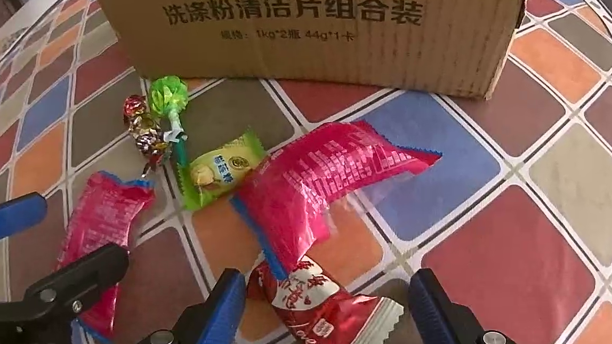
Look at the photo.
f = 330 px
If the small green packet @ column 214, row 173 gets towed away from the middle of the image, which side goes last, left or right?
right

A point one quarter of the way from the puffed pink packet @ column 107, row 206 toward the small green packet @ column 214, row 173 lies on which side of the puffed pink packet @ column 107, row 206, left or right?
right

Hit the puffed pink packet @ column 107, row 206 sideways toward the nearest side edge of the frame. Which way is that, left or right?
left

